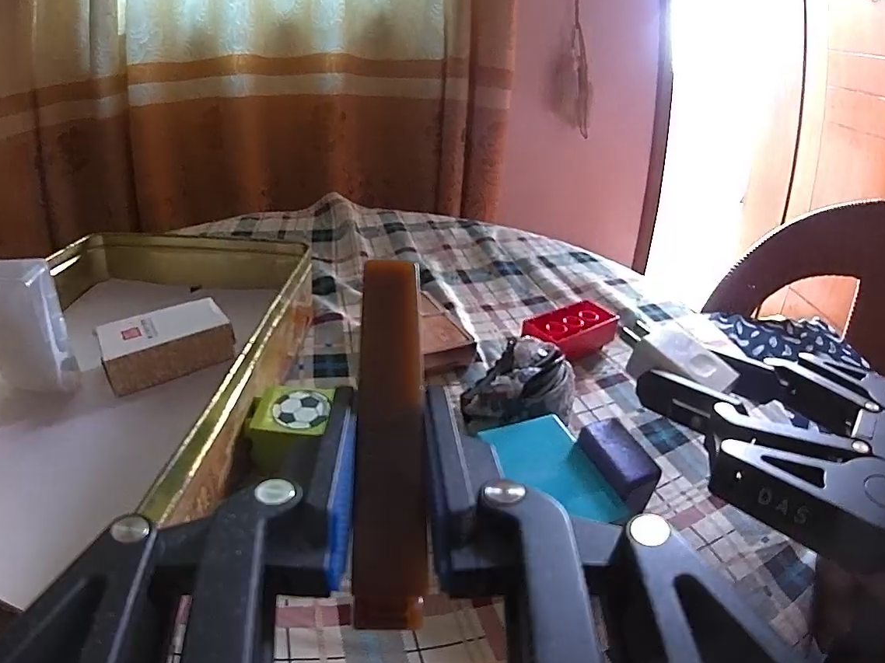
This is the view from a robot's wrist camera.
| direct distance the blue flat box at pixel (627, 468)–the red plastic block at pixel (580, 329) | 0.141 metres. |
